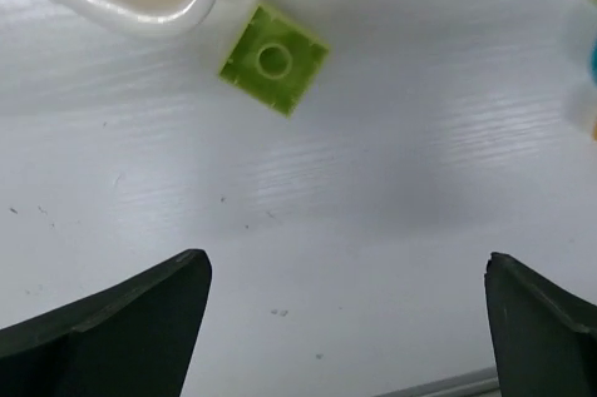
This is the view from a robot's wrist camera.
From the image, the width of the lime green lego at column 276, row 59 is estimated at 3.2 centimetres.
